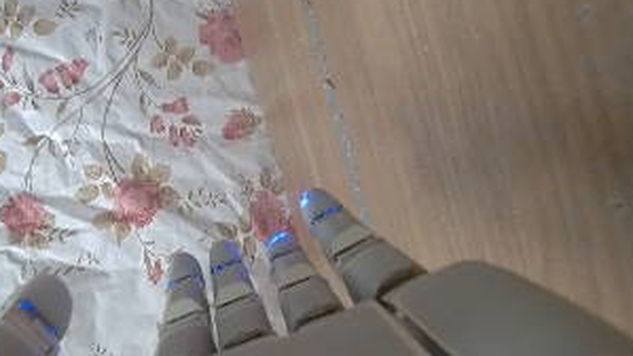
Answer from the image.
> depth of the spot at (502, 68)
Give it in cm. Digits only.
16.4
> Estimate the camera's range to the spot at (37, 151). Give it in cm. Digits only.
48.6
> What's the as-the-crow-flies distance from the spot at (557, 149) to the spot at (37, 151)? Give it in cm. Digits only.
50.6
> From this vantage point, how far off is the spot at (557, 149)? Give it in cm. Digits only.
15.1
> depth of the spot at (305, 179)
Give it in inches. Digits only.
17.6
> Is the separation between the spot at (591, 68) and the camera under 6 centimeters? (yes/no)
No
